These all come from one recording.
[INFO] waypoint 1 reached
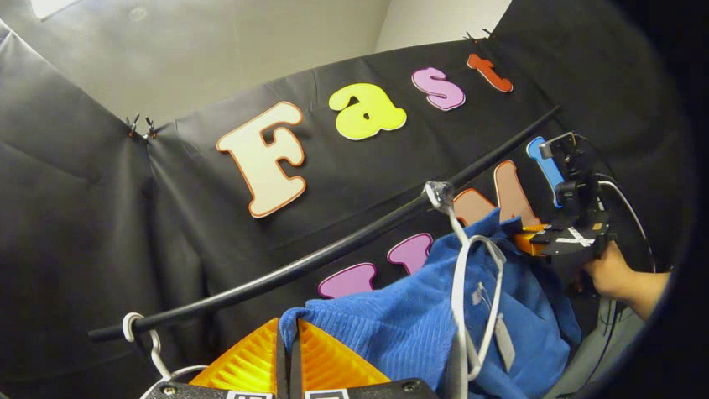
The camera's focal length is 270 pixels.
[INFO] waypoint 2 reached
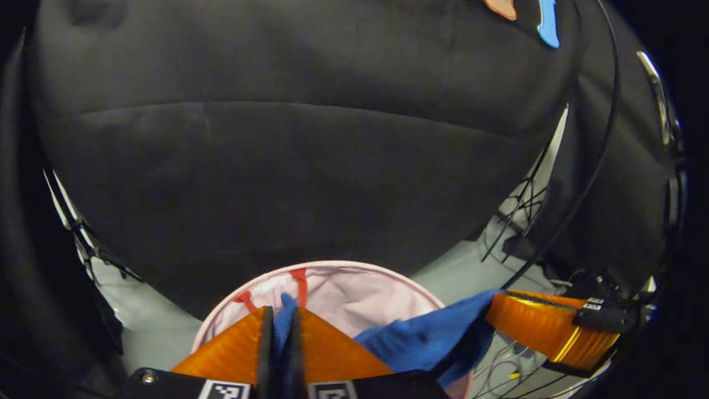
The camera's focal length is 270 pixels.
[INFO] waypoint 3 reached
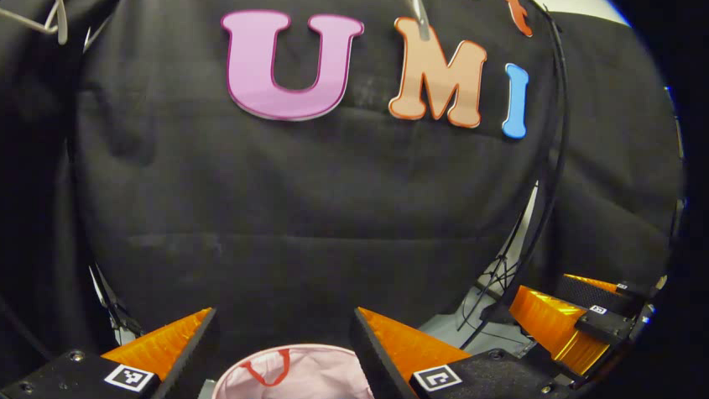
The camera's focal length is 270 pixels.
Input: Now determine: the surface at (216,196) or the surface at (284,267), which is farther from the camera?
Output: surface at (284,267)
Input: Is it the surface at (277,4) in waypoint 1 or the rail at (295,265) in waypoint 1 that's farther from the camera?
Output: surface at (277,4) in waypoint 1
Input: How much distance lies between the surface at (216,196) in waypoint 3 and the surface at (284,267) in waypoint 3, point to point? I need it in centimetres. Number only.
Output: 27.3
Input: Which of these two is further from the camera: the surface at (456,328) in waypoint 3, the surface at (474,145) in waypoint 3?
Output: surface at (456,328) in waypoint 3
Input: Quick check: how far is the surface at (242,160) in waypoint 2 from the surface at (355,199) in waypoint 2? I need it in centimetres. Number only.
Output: 26.7
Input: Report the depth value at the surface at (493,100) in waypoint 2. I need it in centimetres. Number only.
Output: 57.3
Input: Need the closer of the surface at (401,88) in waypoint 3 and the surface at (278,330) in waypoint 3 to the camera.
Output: surface at (401,88) in waypoint 3
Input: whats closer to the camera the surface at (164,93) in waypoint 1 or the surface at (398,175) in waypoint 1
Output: surface at (398,175) in waypoint 1
